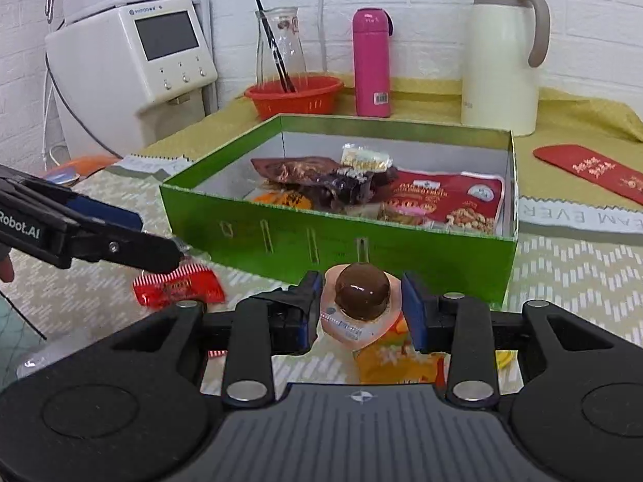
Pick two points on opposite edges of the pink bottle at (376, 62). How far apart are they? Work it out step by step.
True size ~ 6.3 cm
Edge pixels: (353, 62), (389, 62)
Apparent size = 389 - 353 = 36 px
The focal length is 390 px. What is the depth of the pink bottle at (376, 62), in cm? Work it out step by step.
Depth = focal length * true size / apparent size = 390 * 6.3 / 36 = 68.2 cm
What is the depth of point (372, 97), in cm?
66.5
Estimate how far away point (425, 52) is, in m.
0.686
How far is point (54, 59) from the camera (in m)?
0.716
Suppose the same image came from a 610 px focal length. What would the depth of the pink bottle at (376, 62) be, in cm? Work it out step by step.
Depth = focal length * true size / apparent size = 610 * 6.3 / 36 = 106.8 cm
